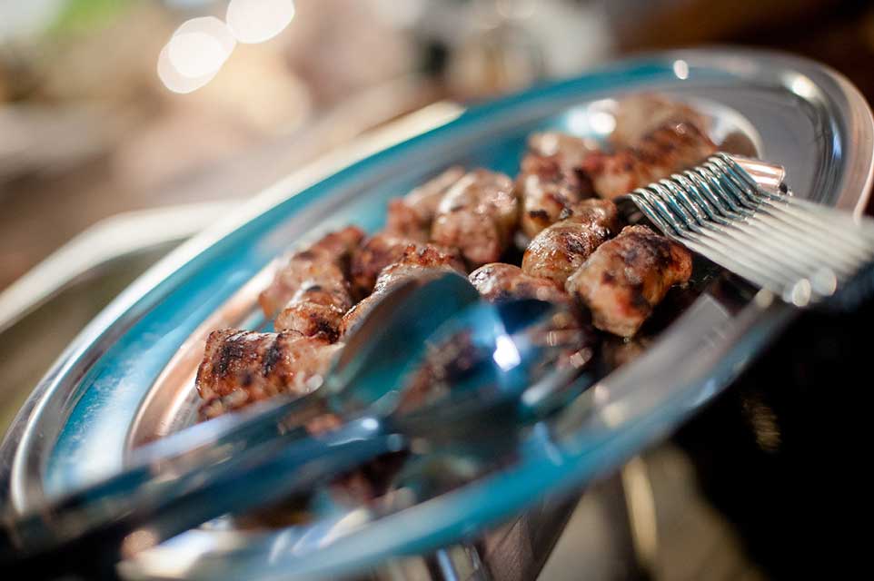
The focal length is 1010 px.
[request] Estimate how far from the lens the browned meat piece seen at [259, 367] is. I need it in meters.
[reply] 0.371 meters
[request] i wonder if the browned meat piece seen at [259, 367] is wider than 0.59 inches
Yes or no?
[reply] Yes
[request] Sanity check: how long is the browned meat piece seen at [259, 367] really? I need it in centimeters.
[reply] 5.5 centimeters
